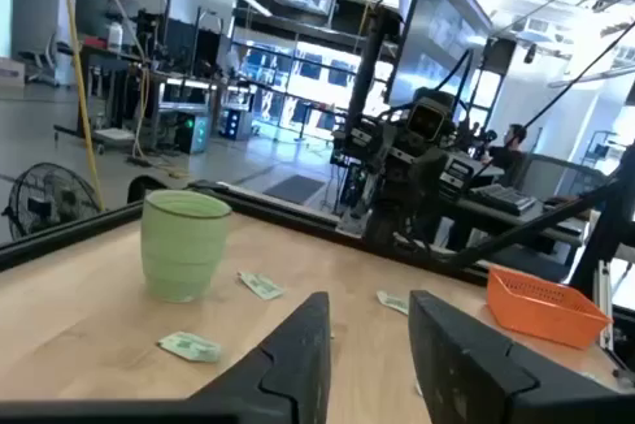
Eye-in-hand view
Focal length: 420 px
Give the horizontal offset in the image from the fingertips to the green mug at [185, 225]. Reply in plain English. 5.9in to the left or so.
How far from the camera would you say the green mug at [185, 225] is? Reply in plain English. 16.0in.
